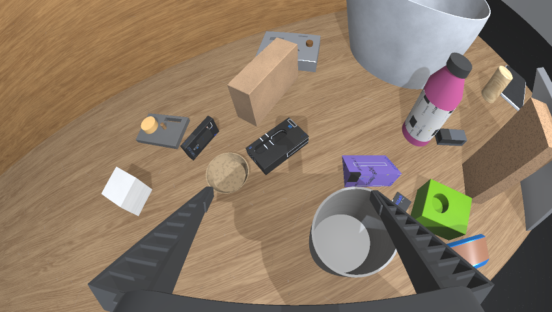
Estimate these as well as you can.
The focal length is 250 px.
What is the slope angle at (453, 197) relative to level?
0°
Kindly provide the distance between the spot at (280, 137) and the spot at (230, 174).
87 millimeters
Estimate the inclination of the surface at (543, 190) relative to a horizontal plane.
57°
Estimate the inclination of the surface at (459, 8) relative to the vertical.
7°
